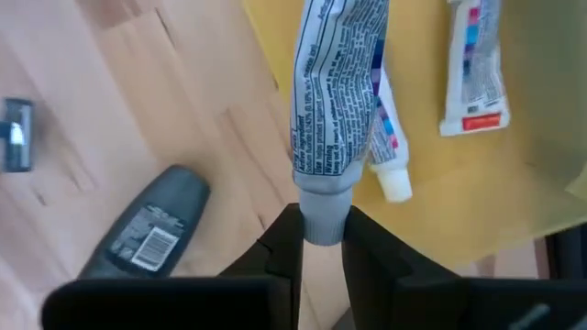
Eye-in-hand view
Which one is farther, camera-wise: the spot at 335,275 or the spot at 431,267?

the spot at 335,275

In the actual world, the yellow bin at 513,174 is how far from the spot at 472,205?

32 mm

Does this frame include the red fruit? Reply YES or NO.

NO

